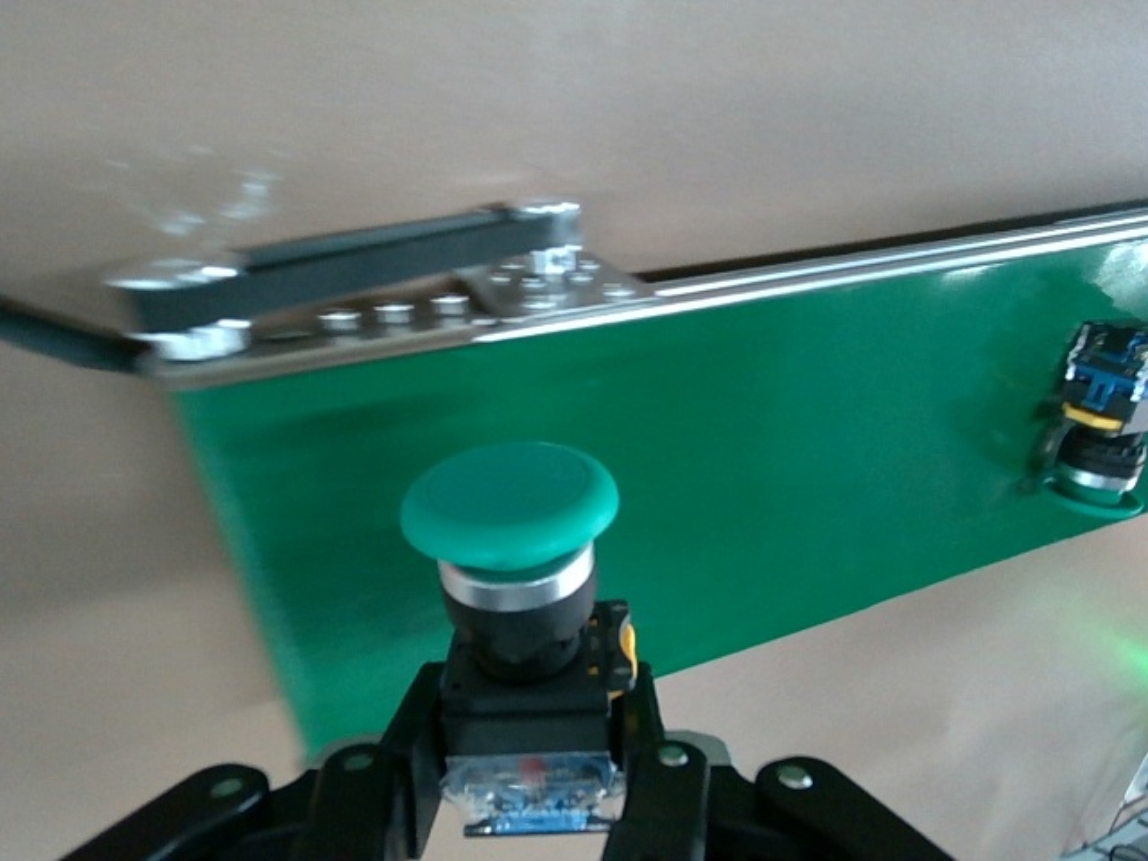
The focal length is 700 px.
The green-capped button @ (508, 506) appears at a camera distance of 12.0 centimeters.
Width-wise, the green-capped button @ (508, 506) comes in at 3.7 centimeters.
